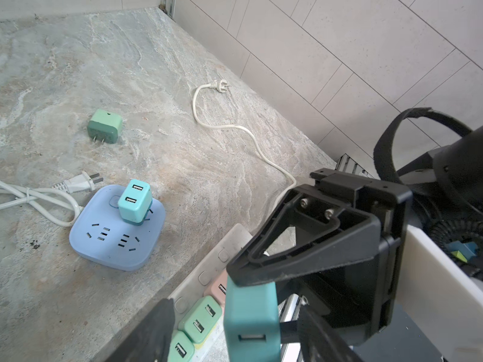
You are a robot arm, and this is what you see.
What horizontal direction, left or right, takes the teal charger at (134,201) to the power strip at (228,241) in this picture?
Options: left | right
right
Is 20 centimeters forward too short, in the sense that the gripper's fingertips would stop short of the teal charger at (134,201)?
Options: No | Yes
No
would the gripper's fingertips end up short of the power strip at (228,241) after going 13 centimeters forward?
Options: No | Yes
Yes
